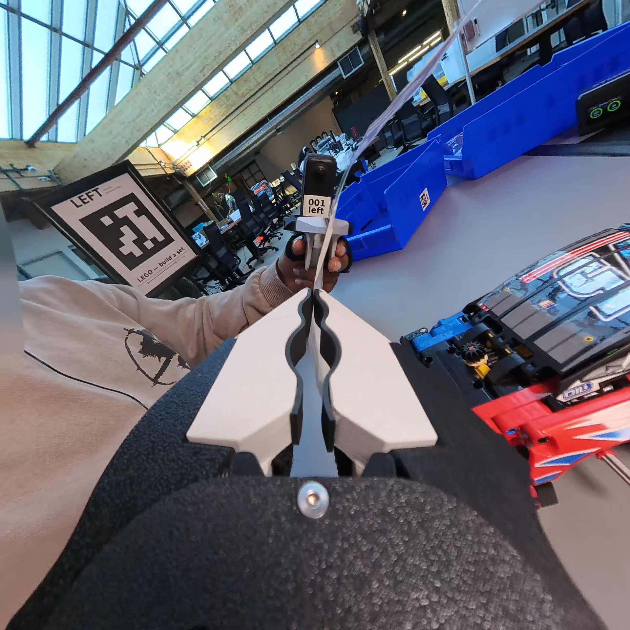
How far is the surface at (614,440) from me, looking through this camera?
about 0.11 m
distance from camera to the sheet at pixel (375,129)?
about 0.17 m
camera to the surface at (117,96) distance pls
about 4.95 m
